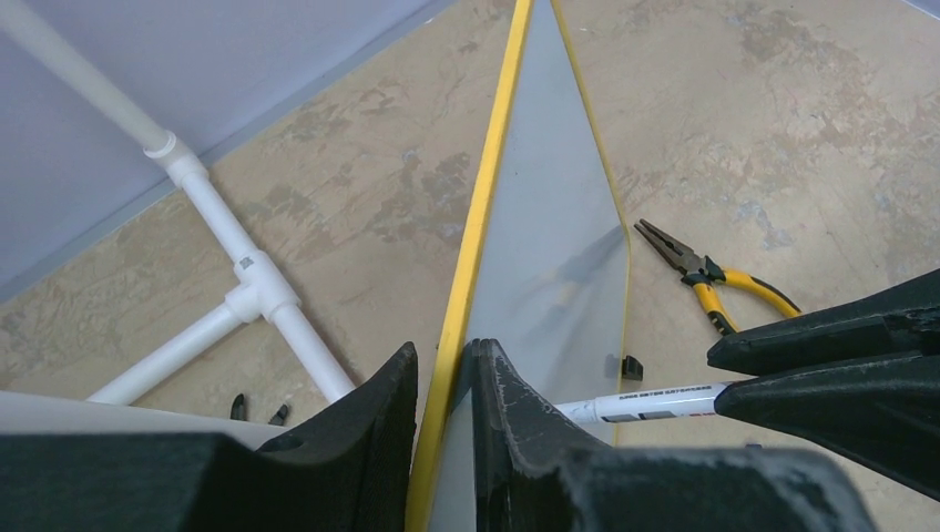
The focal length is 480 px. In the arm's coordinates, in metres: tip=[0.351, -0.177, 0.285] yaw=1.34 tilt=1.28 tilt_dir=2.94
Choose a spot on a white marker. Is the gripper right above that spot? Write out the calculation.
White marker: pixel (680, 401)
Going straight down, the gripper lands at: (451, 348)
Gap right in the picture ≈ 0.071 m
Gap up in the picture ≈ -0.015 m
Picture right, in the arm's axes = (cos(yaw), sin(yaw)) = (cos(1.34), sin(1.34)) = (0.229, 0.973)
Picture up, in the arm's axes = (-sin(yaw), cos(yaw)) = (-0.973, 0.229)
Move = gap right × picture right + gap up × picture up = 0.071 × (0.229, 0.973) + (-0.015) × (-0.973, 0.229) = (0.031, 0.066) m
Target = tip + move = (0.351, -0.177) + (0.031, 0.066) = (0.382, -0.111) m
Length of the move = √(0.031² + 0.066²) = 0.073 m
Lined up (within 0.02 m)? 0.073 ≥ 0.02, so no
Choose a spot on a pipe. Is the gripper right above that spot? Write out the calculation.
Pipe: pixel (220, 321)
Going straight down, the gripper lands at: (451, 348)
Gap right in the picture ≈ -0.240 m
Gap up in the picture ≈ 0.093 m
Picture right, in the arm's axes = (cos(yaw), sin(yaw)) = (cos(1.34), sin(1.34)) = (0.229, 0.973)
Picture up, in the arm's axes = (-sin(yaw), cos(yaw)) = (-0.973, 0.229)
Move = gap right × picture right + gap up × picture up = -0.240 × (0.229, 0.973) + 0.093 × (-0.973, 0.229) = (-0.145, -0.212) m
Target = tip + move = (0.351, -0.177) + (-0.145, -0.212) = (0.206, -0.389) m
Length of the move = √((-0.145)² + (-0.212)²) = 0.257 m
Lined up (within 0.02 m)? 0.257 ≥ 0.02, so no
